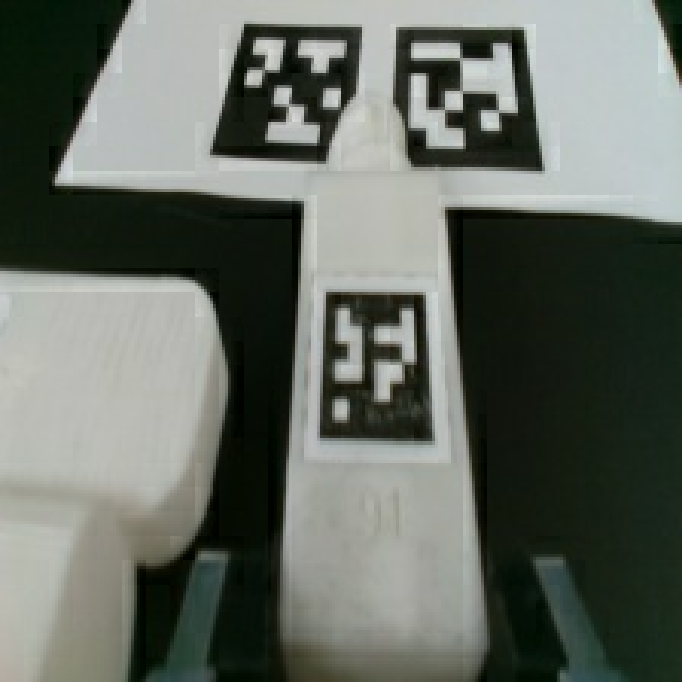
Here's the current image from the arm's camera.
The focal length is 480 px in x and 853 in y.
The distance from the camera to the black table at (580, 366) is 12cm.
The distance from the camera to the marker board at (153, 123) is 17cm.
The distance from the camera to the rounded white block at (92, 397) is 10cm.
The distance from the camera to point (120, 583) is 9cm.
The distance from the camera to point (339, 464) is 8cm.
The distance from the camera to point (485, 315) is 13cm.
